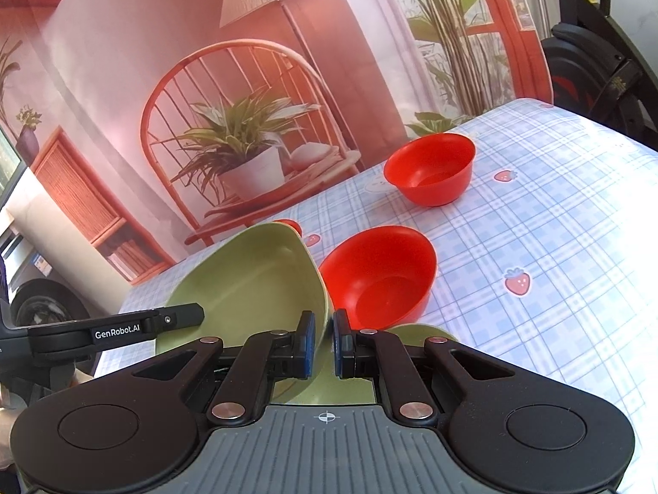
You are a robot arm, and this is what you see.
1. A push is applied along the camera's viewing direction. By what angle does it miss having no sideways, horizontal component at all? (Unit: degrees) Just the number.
54
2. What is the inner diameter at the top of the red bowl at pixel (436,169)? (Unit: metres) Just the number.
0.107
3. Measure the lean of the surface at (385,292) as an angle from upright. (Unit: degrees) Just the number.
86
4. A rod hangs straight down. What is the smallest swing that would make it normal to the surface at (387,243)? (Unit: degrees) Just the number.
63
